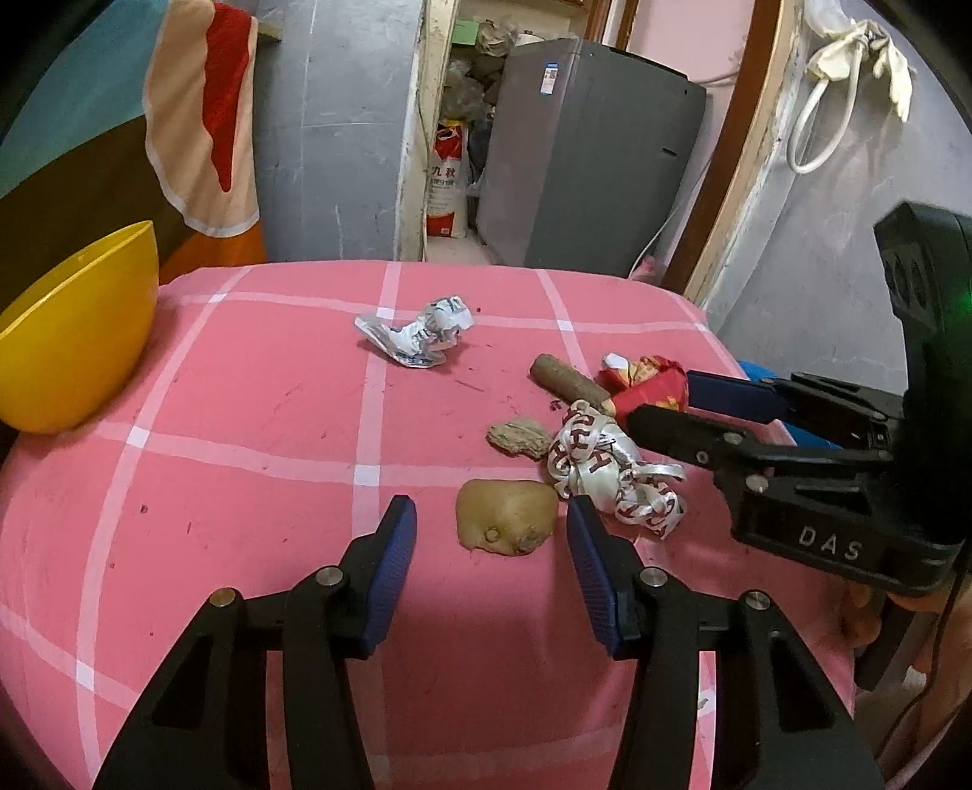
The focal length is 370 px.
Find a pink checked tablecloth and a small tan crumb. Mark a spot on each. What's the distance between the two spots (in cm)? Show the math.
Pink checked tablecloth: pixel (243, 426), depth: about 12.7 cm
Small tan crumb: pixel (517, 438), depth: about 14.6 cm
Difference in the image plane: about 11.0 cm
Depth difference = 14.6 - 12.7 = 1.9 cm
Straight-line distance = sqrt(difference in the image plane^2 + depth difference^2) = sqrt(11.0^2 + 1.9^2) = 11.2 cm
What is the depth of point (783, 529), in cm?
7.1
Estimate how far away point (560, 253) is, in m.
1.060
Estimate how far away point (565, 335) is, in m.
0.212
